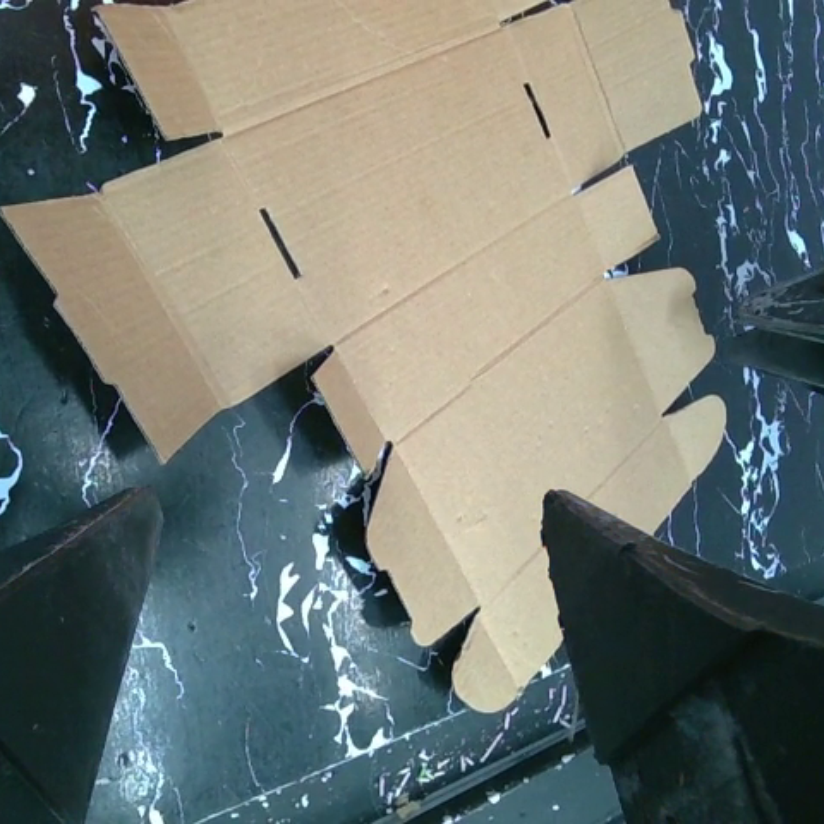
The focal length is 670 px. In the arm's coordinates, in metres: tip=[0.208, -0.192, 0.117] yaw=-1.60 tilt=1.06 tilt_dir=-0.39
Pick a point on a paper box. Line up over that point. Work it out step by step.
Paper box: at (383, 206)
Where the gripper would land: (187, 493)
Offset right in the image ≈ 0.081 m
Offset up in the image ≈ 0.124 m
Image right, in the arm's axes = (cos(yaw), sin(yaw)) = (cos(-1.60), sin(-1.60)) = (-0.029, -1.000)
Image up, in the arm's axes = (-sin(yaw), cos(yaw)) = (1.000, -0.029)
Move = offset right × image right + offset up × image up = 0.081 × (-0.029, -1.000) + 0.124 × (1.000, -0.029) = (0.122, -0.085) m
New position = tip + move = (0.208, -0.192) + (0.122, -0.085) = (0.330, -0.277) m
Length of the move = √(0.122² + (-0.085)²) = 0.149 m
Lined up already (within 0.02 m)? 0.149 ≥ 0.02, so no
